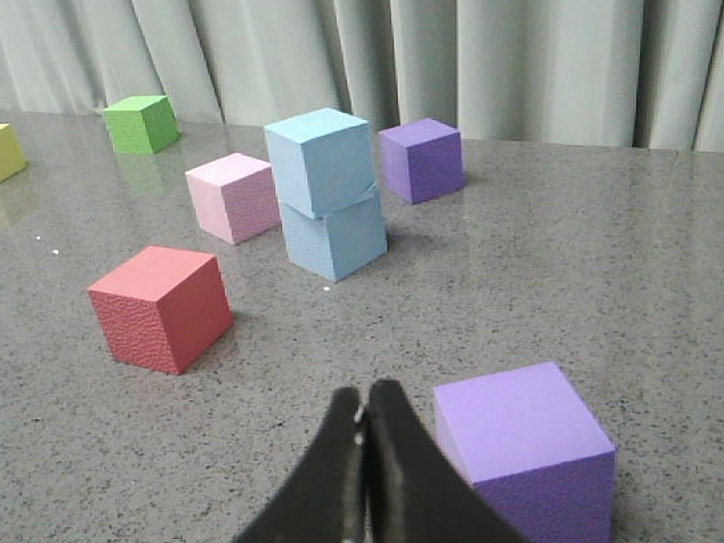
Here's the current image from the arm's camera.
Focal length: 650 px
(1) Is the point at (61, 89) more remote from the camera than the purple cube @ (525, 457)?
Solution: yes
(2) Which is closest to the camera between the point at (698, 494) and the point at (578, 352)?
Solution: the point at (698, 494)
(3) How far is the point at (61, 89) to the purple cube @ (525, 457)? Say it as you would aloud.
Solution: one hundred six centimetres
